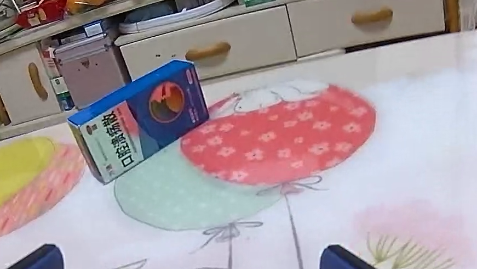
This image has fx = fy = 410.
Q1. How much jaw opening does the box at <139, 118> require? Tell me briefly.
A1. The box at <139, 118> has a width of 0.056 metres.

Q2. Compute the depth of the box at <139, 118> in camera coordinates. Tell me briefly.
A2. Seen from the camera, the box at <139, 118> lies at a depth of 0.301 metres.

